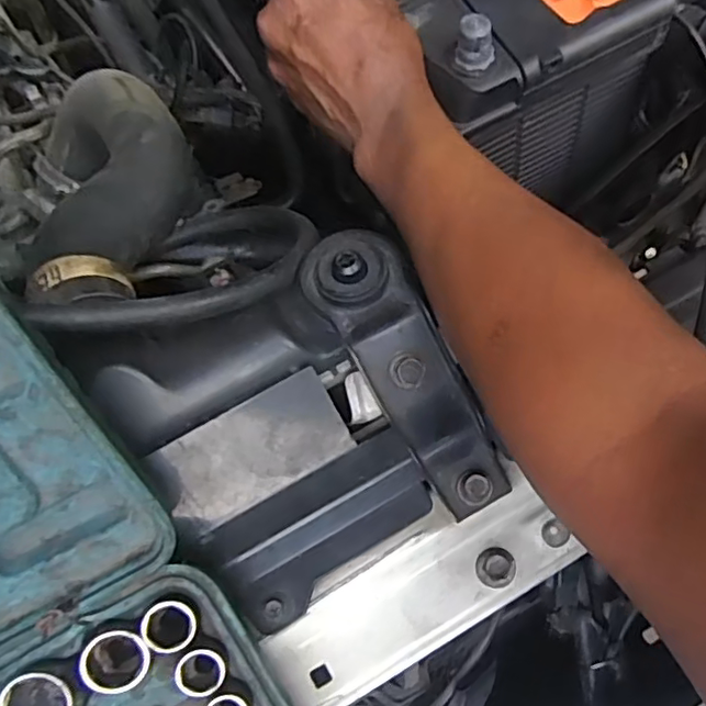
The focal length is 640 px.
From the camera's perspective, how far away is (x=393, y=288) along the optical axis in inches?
12.06

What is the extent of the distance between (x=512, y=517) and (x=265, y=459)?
121mm

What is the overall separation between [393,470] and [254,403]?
6.9 cm

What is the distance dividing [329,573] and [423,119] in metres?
0.228

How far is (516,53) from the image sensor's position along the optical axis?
39.1 cm

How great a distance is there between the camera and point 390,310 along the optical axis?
304 mm

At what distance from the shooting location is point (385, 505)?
0.292 metres

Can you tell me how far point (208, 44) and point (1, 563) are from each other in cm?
60.9

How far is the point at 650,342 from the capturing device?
21.6cm

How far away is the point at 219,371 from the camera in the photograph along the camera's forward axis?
305 mm

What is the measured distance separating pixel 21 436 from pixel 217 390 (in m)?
0.085

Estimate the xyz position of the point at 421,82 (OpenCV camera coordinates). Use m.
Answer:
(0.041, -0.138, 0.365)

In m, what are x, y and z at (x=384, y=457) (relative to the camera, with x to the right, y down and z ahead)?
(0.017, 0.052, 0.294)

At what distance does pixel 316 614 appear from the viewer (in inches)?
11.08

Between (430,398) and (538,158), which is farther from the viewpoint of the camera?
(538,158)

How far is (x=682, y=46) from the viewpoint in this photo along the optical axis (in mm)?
407

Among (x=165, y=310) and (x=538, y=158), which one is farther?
(x=538, y=158)

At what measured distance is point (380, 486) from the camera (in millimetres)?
293

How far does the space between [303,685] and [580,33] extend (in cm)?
38.8

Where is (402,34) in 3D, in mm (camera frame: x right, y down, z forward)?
(32, -166, 378)
